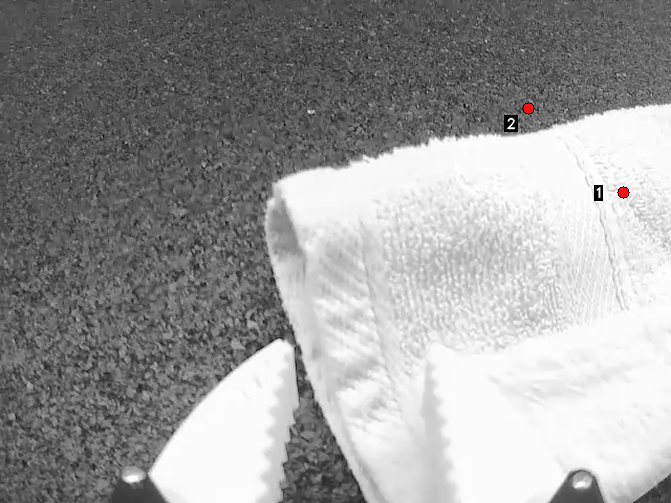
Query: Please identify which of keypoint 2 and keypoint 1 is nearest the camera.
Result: Keypoint 1.
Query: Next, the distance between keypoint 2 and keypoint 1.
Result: It's about 6 cm.
